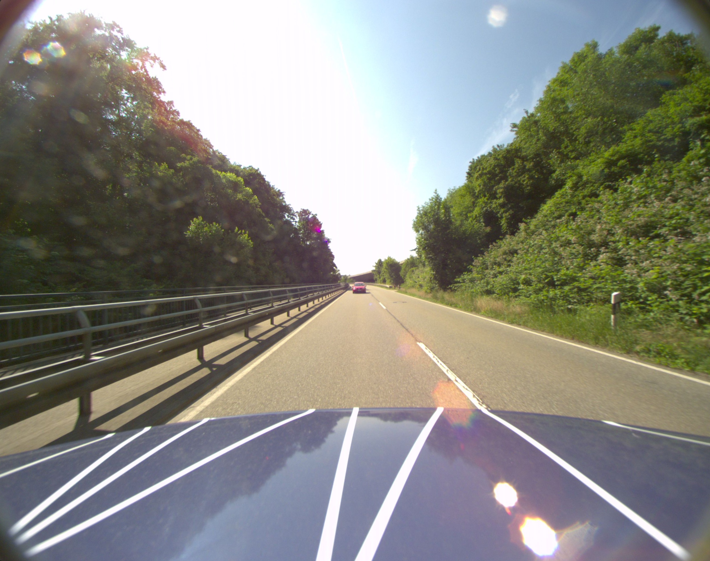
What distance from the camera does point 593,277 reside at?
8.36 meters

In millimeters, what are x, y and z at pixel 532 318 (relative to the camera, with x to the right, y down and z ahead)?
(5710, 1152, 8093)

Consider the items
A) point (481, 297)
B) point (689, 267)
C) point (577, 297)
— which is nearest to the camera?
point (689, 267)

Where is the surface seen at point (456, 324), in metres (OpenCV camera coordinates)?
(3.68, 1.51, 9.14)

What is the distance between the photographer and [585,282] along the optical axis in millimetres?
8245

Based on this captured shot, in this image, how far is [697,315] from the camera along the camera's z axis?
4943mm

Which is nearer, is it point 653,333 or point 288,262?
point 653,333

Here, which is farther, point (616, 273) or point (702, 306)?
point (616, 273)

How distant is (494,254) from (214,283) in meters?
20.8

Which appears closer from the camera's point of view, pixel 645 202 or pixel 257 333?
pixel 257 333

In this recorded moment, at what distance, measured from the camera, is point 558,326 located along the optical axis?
6.60 meters

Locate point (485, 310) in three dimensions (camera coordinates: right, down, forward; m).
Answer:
(5.73, 1.19, 11.04)

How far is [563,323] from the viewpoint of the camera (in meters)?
6.51

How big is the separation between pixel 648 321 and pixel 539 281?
4.47 meters

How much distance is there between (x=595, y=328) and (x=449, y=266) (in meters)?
13.7

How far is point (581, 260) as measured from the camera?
9.32 metres

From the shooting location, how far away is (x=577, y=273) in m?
8.78

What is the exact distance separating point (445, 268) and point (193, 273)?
20.0m

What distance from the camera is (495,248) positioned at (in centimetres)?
1599

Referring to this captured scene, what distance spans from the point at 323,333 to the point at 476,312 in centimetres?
770

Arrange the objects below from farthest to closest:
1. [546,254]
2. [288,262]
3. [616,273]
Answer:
[288,262]
[546,254]
[616,273]

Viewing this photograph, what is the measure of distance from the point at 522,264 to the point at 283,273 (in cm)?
3624

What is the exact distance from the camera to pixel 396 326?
9.16m
